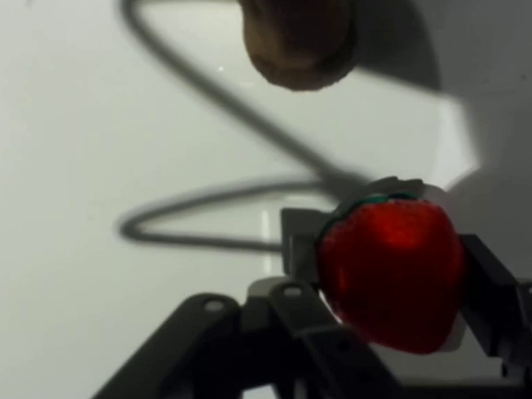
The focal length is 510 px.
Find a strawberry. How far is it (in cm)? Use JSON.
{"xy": [394, 282], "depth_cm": 14.4}
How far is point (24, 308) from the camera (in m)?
0.224
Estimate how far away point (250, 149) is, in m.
0.177
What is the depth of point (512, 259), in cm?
18.0
